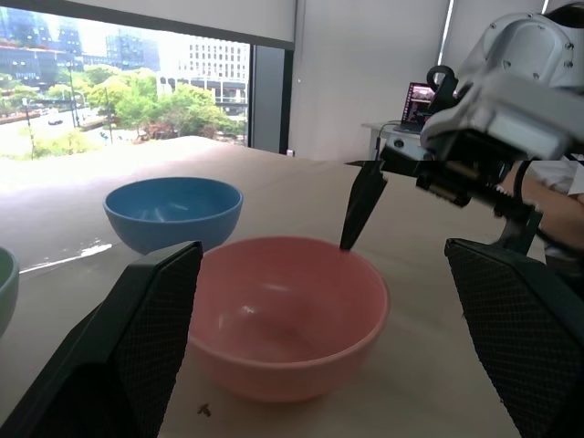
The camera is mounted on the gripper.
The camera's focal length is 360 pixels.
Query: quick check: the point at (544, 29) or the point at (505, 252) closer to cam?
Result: the point at (505, 252)
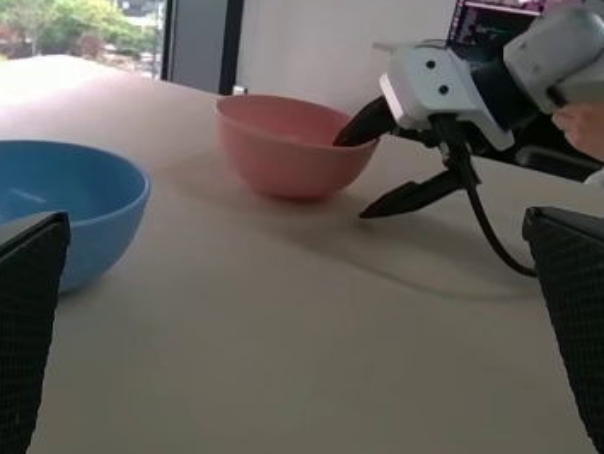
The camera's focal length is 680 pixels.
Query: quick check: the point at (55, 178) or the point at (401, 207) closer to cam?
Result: the point at (55, 178)
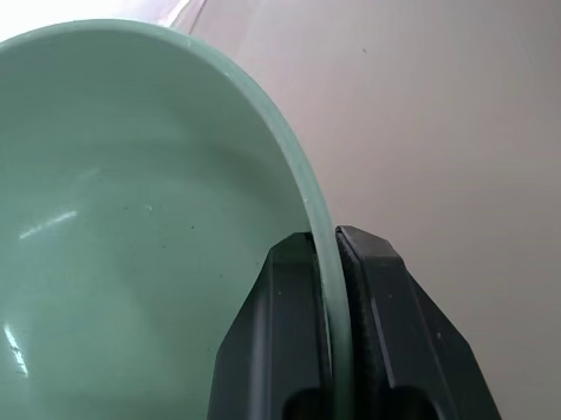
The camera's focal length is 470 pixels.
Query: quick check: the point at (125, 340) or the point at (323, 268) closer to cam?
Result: the point at (323, 268)
